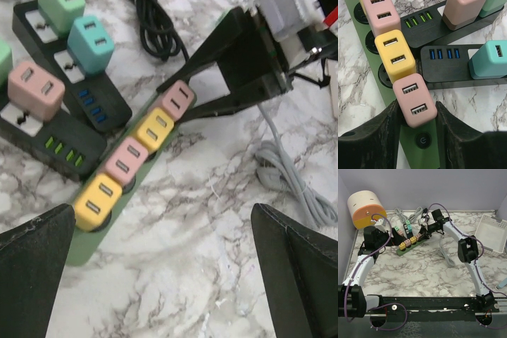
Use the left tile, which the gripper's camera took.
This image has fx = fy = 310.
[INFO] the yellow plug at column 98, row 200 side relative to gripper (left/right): Left
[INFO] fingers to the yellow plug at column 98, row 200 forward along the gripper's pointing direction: 6.3 cm
